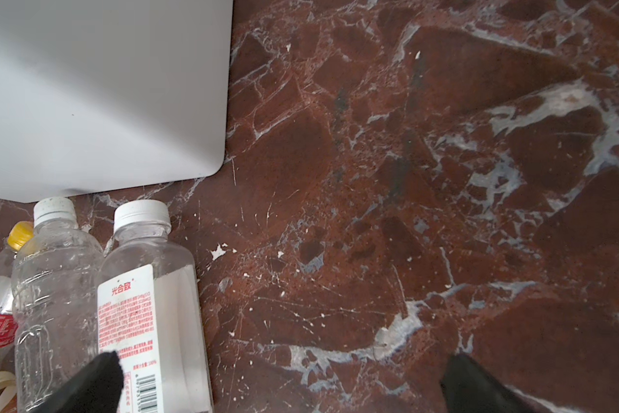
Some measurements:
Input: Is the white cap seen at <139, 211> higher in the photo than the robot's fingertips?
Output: yes
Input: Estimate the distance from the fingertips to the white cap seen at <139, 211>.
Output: 18.1 cm
